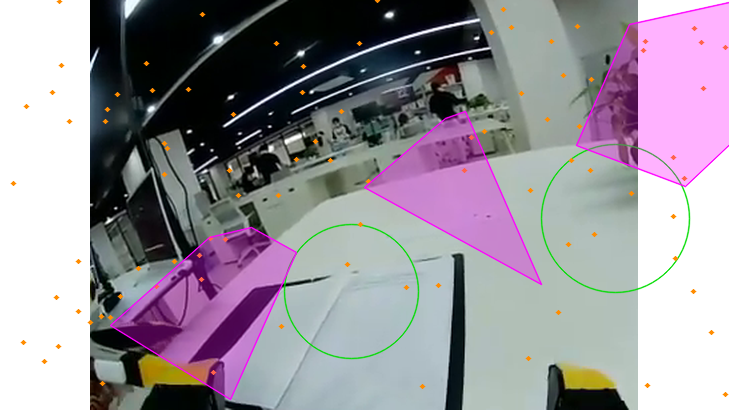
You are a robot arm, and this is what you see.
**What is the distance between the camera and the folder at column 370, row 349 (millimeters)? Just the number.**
300

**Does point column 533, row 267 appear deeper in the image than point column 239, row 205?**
no

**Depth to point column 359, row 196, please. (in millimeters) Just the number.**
1149

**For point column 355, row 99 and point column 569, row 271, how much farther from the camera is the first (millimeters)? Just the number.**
5855

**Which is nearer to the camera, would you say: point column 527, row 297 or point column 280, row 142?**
point column 527, row 297

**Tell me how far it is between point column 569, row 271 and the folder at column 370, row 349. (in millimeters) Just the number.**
286

